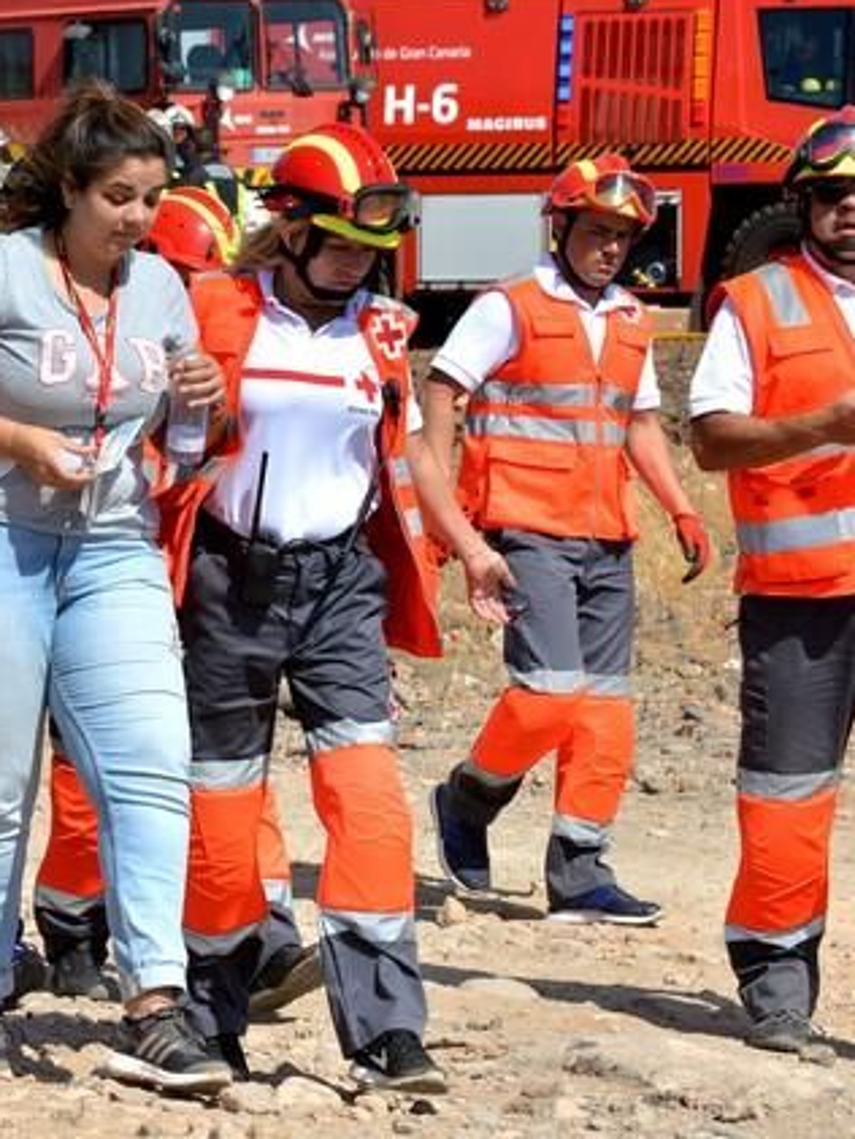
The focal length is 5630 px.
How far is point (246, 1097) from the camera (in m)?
10.668
